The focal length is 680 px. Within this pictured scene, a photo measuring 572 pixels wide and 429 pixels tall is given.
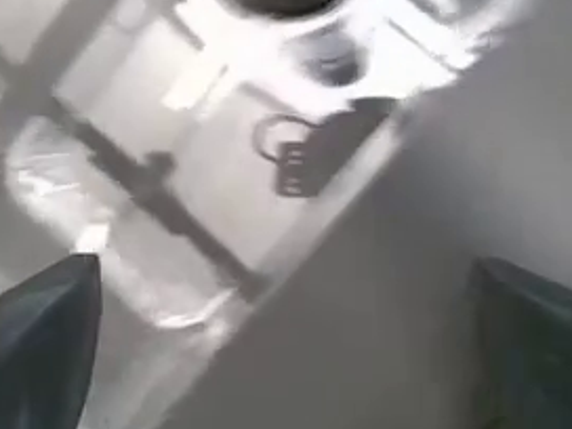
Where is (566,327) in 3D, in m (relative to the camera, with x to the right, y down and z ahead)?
(0.033, 0.013, 0.086)

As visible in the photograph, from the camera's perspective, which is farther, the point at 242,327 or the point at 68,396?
the point at 242,327

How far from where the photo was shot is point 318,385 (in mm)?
370

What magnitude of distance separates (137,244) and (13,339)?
302 mm

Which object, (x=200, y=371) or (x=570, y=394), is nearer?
(x=570, y=394)

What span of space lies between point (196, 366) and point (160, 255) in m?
0.06

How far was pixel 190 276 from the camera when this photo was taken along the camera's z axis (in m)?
0.37

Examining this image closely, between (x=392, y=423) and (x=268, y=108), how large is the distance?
0.575 ft

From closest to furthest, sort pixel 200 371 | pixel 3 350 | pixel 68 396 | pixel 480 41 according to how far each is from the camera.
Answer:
pixel 3 350
pixel 68 396
pixel 480 41
pixel 200 371

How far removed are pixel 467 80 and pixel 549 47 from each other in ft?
0.13

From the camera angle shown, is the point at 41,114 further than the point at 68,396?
Yes

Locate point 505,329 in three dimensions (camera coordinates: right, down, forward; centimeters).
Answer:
(3.0, 1.6, 10.0)

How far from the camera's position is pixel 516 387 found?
98 mm

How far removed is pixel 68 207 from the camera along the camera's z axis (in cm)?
37.1

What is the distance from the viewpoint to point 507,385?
100mm

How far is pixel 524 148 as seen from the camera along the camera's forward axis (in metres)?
0.34

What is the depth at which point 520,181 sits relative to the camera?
1.126 feet

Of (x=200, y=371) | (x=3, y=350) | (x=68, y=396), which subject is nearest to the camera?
(x=3, y=350)

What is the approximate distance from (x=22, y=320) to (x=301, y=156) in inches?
11.11

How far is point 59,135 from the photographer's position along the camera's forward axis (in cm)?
36.6

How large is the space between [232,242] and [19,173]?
0.13m

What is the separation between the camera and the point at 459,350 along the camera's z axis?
0.36m

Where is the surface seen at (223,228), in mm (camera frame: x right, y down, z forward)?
(-34, 7, 363)
